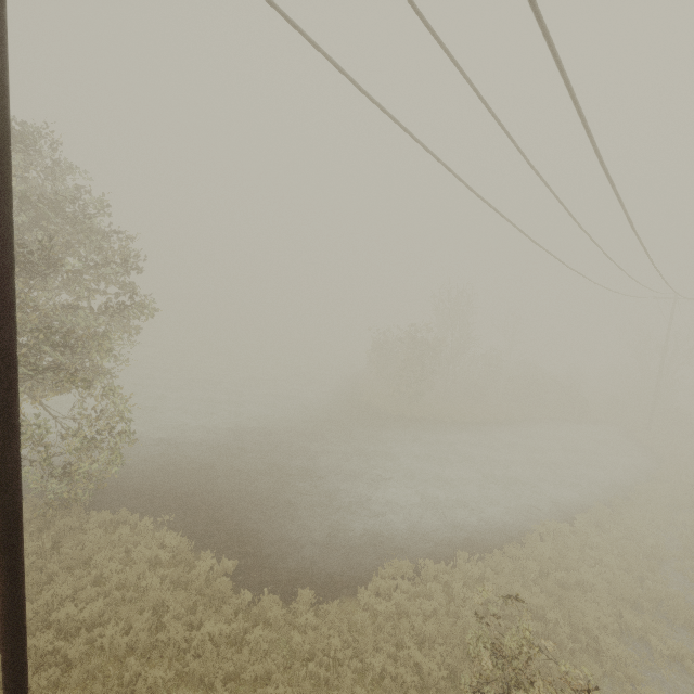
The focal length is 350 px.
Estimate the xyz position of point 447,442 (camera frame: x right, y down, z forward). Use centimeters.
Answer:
(649, 621, 2247)

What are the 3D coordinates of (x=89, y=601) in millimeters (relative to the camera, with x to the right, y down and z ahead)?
(-6210, 6132, 8367)

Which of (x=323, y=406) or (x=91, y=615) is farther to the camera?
(x=323, y=406)

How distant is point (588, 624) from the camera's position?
9430 mm

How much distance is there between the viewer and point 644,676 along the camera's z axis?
28.0 feet

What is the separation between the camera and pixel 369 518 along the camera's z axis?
13500 mm

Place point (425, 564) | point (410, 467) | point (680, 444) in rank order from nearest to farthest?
point (425, 564), point (410, 467), point (680, 444)

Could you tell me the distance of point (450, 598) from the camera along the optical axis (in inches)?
402

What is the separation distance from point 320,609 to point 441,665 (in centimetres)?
324

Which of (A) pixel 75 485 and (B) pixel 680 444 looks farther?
(B) pixel 680 444

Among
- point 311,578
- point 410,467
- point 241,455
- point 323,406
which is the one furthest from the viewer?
point 323,406

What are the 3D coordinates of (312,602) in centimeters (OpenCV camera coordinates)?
(-89, 662, 900)

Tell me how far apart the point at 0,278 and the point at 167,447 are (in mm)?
15755

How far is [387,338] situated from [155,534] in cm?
2604

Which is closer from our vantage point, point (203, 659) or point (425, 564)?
point (203, 659)

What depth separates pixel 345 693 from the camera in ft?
23.4

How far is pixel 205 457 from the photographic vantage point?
1617 cm

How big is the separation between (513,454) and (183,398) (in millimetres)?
22112

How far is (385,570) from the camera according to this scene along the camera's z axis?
410 inches

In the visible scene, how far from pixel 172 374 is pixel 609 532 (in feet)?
97.1

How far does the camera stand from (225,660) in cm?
733

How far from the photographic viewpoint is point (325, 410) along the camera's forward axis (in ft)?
82.2

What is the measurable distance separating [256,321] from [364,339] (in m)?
25.9
